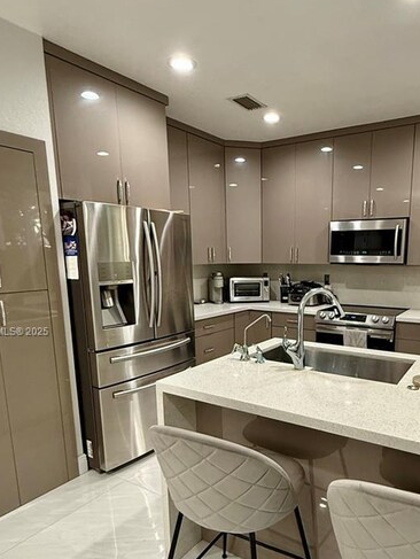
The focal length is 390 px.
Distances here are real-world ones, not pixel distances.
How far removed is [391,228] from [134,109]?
89.3 inches

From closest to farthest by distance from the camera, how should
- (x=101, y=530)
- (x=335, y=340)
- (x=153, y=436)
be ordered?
(x=153, y=436) → (x=101, y=530) → (x=335, y=340)

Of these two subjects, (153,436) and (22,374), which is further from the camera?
(22,374)

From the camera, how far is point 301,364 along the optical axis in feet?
5.62

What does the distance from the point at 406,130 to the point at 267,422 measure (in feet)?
9.79

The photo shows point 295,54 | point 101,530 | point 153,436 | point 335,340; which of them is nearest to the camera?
point 153,436

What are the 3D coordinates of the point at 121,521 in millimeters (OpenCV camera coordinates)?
(-491, 1377, 2139)

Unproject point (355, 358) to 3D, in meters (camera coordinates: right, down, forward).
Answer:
(0.75, 0.41, 1.90)

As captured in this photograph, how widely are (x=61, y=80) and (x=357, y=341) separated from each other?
2817 millimetres

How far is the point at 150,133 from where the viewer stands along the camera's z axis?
3142mm

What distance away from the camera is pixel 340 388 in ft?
4.74

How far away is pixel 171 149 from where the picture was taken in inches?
145

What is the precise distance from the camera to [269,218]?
13.9 feet

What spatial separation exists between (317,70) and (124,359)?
2.25 meters

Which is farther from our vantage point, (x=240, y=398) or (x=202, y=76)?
(x=202, y=76)

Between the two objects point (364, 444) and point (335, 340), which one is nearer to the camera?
point (364, 444)

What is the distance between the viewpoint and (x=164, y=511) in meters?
1.74

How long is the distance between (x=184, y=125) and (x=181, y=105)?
423mm

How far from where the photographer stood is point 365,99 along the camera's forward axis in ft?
10.1

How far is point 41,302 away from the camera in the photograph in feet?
8.14

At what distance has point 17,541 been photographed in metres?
2.06

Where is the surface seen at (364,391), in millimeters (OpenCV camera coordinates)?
(594, 435, 1387)

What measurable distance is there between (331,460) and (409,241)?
8.45ft
